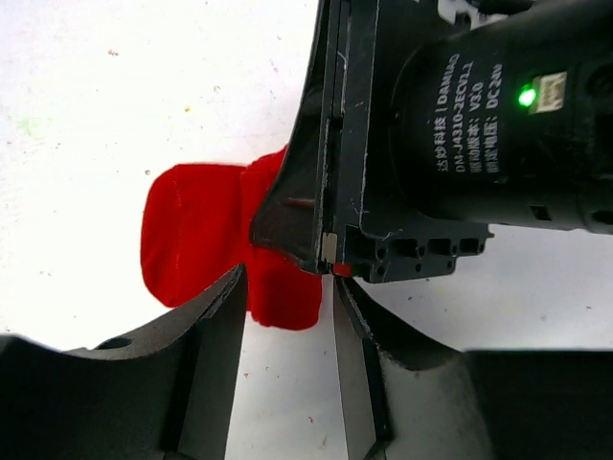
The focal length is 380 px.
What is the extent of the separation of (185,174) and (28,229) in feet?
0.298

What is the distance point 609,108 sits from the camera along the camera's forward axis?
6.7 centimetres

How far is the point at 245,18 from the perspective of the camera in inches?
8.99

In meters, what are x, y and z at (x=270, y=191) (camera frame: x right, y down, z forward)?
(-0.016, -0.019, 0.177)

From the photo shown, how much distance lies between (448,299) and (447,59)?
0.507 ft

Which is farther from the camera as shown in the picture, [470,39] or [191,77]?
[191,77]

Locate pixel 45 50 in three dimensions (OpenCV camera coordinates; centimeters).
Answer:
(-15.2, -10.6, 21.7)

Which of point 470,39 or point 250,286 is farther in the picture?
point 250,286

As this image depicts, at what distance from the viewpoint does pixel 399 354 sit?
0.228 feet

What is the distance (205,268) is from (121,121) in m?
0.099

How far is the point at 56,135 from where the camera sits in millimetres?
211

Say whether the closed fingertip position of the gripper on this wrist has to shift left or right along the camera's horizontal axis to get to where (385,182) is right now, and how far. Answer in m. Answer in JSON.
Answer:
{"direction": "right", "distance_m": 0.029}

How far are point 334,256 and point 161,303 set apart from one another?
0.131 m

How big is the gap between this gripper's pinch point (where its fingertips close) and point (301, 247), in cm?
1.2

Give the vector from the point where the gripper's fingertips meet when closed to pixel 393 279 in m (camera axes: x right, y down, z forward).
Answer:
(0.035, -0.002, -0.026)

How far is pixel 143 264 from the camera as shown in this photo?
0.204m

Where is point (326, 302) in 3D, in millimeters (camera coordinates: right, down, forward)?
(12, 39, 212)

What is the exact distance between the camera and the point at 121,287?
0.204 metres

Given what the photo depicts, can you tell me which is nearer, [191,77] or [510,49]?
[510,49]

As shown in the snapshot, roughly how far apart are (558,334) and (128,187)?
0.264 m

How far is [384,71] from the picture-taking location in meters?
0.102

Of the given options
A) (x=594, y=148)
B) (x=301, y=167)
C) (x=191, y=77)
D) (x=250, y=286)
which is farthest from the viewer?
(x=191, y=77)

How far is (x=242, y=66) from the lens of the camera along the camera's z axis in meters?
0.225

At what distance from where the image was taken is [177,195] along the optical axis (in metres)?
0.207

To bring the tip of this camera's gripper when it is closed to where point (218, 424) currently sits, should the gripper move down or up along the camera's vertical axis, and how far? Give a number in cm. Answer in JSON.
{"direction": "down", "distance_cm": 3.4}

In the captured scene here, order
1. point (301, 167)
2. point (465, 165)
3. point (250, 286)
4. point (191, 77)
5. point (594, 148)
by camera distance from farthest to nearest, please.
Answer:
1. point (191, 77)
2. point (250, 286)
3. point (301, 167)
4. point (465, 165)
5. point (594, 148)

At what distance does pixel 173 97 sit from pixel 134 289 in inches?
4.45
